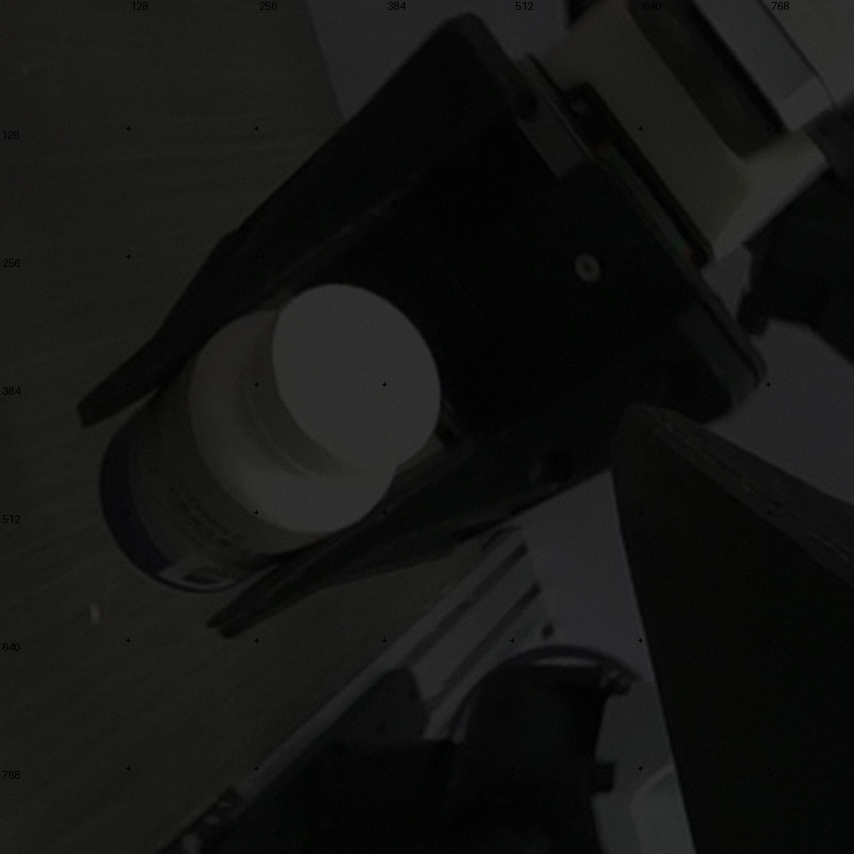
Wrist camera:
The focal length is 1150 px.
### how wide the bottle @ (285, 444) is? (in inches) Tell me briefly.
1.9 inches, roughly.

